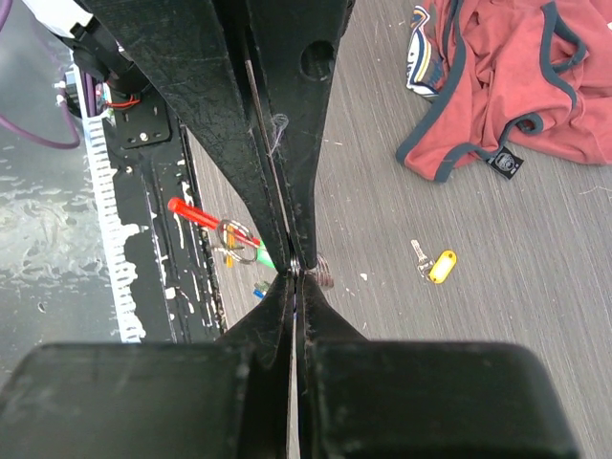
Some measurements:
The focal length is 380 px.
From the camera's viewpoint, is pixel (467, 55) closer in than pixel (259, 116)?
No

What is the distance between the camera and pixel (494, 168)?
About 51.2 cm

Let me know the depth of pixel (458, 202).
About 51.3 cm

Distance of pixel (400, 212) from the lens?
About 50.9 cm

